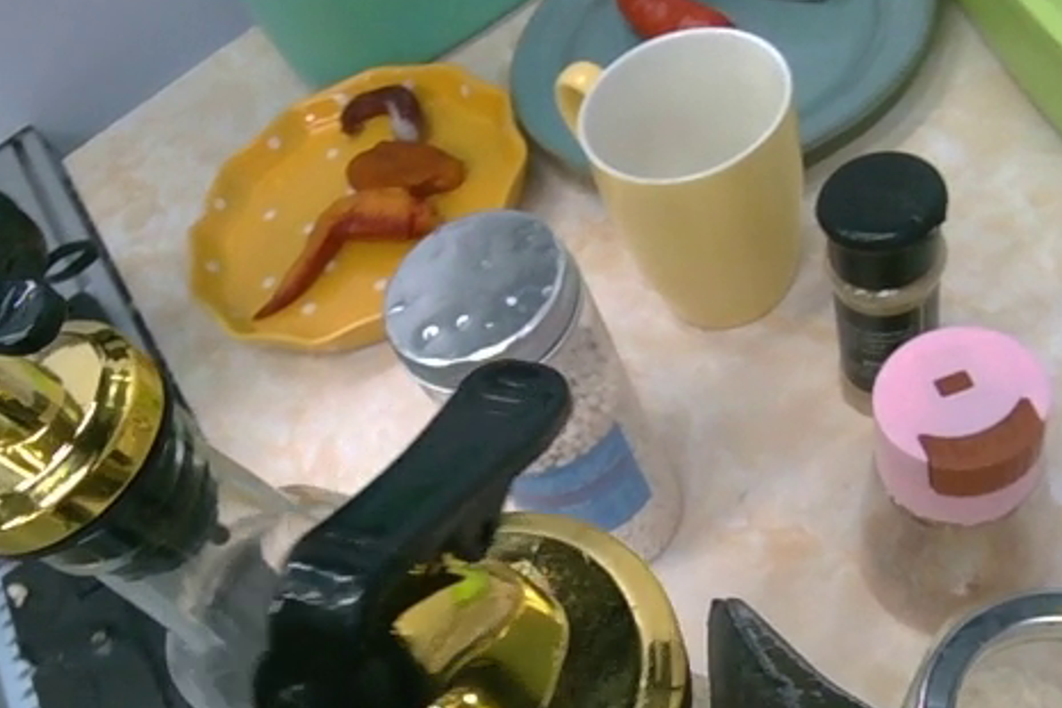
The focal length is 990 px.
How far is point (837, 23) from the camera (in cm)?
49.8
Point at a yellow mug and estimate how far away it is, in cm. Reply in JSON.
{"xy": [681, 122], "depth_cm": 40.5}
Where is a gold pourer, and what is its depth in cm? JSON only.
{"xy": [473, 684], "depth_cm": 9.7}
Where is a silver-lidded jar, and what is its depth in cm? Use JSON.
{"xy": [487, 300], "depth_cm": 27.7}
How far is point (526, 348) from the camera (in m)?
0.27
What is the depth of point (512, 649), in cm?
10.0
